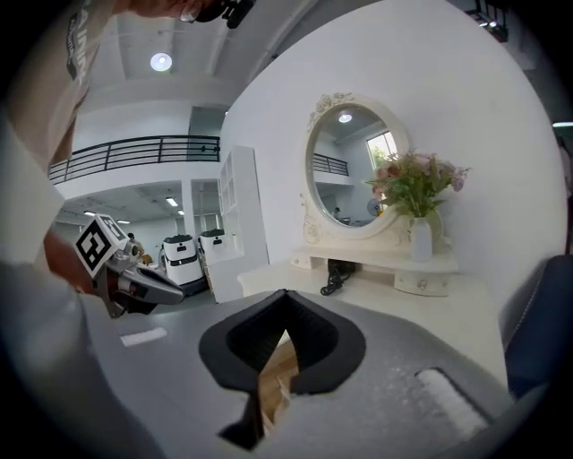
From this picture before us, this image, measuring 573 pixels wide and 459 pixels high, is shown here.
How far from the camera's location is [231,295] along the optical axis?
113.4cm

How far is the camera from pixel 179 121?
2439mm

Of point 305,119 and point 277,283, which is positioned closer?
point 277,283

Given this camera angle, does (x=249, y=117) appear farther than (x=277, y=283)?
Yes

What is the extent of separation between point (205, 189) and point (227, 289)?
3394 millimetres

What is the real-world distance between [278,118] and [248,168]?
0.59m

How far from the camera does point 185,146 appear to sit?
2651 mm

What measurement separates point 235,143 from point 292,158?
1541mm

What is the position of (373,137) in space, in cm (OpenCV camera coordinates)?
(34.4, -34.7, 43.1)

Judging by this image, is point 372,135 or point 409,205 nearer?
point 409,205

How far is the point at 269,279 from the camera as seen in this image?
61.9 cm

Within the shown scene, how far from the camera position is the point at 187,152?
2691 mm

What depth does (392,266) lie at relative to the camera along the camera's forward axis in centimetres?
32.8

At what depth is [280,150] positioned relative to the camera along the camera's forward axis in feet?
3.13

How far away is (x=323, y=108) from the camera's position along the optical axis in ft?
1.72

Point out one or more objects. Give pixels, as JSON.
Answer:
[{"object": "wooden drawer", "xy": [277, 368]}]

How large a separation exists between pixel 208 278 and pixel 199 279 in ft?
1.15

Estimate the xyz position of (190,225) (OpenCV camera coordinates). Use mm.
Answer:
(-2111, 6, 2619)
